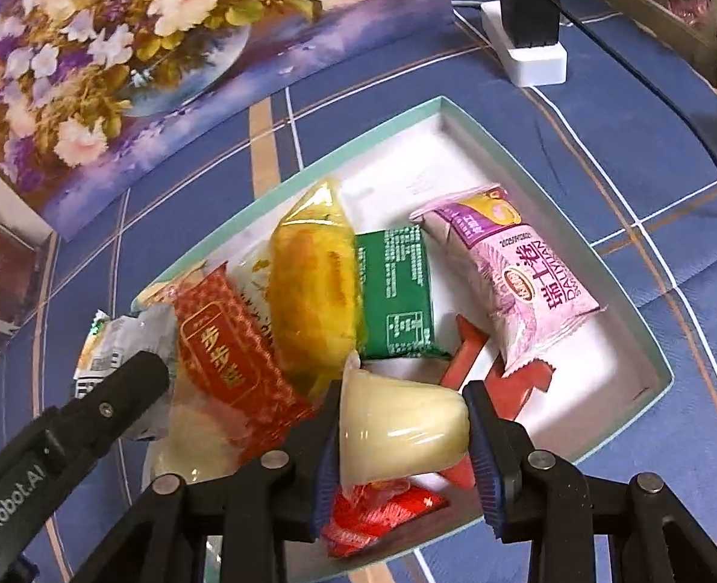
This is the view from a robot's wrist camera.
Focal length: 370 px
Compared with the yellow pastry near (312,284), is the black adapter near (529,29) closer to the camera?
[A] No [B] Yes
[A] No
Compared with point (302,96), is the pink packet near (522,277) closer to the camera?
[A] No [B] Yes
[B] Yes
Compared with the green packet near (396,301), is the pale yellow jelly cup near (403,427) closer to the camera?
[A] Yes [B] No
[A] Yes
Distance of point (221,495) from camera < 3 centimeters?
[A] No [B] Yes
[A] No
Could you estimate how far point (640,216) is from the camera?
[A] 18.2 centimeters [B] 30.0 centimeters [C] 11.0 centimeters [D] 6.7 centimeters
[A] 18.2 centimeters
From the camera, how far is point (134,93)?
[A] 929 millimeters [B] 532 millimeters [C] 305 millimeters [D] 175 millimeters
[C] 305 millimeters
